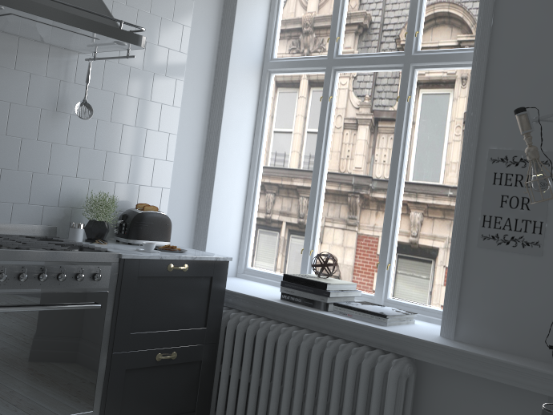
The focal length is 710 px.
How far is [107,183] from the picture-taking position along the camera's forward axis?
13.3ft

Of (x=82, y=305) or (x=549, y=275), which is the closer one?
(x=549, y=275)

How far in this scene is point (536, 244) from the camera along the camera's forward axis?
306 centimetres

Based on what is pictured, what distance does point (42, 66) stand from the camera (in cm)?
371

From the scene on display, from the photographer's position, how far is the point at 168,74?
14.1 feet

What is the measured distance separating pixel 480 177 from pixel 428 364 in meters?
0.92

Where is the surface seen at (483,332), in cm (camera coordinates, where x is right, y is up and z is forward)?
(94, -57, 320)

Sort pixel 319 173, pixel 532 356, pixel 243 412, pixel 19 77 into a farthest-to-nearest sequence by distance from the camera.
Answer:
1. pixel 319 173
2. pixel 243 412
3. pixel 19 77
4. pixel 532 356

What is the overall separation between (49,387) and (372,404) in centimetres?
146

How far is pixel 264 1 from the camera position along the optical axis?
4.69 meters

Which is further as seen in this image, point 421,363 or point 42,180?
point 42,180

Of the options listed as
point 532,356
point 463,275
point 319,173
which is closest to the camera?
point 532,356

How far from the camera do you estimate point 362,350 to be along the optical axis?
343 cm

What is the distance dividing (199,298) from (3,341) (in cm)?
107

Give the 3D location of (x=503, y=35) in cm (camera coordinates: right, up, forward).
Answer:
(105, 80, 323)

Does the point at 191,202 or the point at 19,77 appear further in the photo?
the point at 191,202

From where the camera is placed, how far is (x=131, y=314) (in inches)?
139

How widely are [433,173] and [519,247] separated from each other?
0.84 meters

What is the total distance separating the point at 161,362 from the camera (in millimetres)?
3689

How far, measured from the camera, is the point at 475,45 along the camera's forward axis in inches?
131

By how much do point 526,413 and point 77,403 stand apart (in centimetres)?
202

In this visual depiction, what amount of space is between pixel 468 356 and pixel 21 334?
6.33 ft

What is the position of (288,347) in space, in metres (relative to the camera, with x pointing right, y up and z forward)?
(0.06, -0.73, 3.76)
